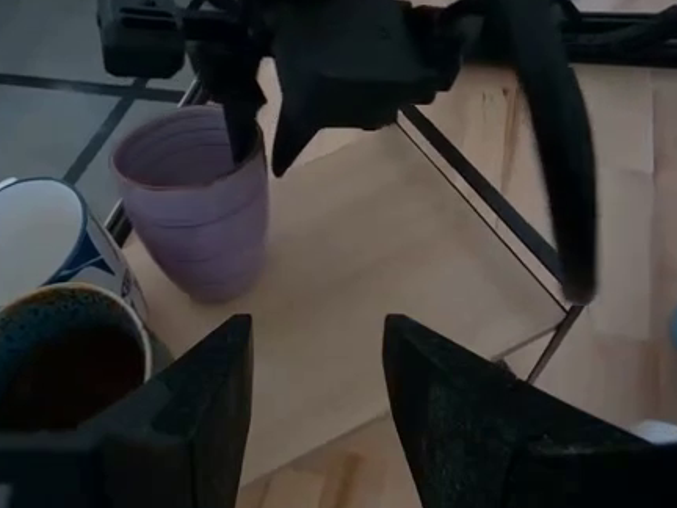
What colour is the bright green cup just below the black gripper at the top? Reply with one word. Purple
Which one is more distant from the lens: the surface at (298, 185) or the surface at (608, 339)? The surface at (608, 339).
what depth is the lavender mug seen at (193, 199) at About 10 inches.
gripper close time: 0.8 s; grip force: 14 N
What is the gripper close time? The gripper close time is 0.8 s.
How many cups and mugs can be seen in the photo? There are three cups and mugs in view.
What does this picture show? A black gripper reaches towards a purple cup on a light wooden surface, with other mugs at the left and two dark gripper fingers in the foreground.
